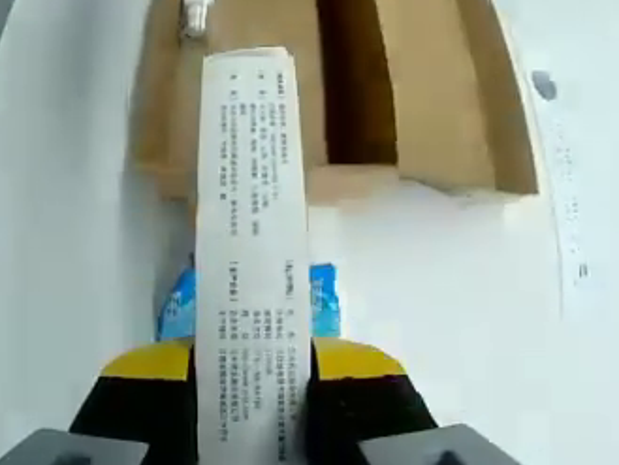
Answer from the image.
(1) how about the pack seen at (x=253, y=191), is it farther than 14 cm from the camera
(yes/no)
Solution: no
(2) Say which is more distant from the camera: pixel (x=258, y=177) or the box seen at (x=418, y=21).
Solution: I'd go with the box seen at (x=418, y=21).
(3) Depth to pixel (x=174, y=221), please. Roughly is fine.
Solution: Somewhere near 29 cm.
(4) Which sits further from the lens, pixel (x=232, y=383) or pixel (x=155, y=228)?
Solution: pixel (x=155, y=228)
(5) Give me the depth of pixel (x=14, y=177). Roughly is fine.
Solution: About 26 cm from the camera.
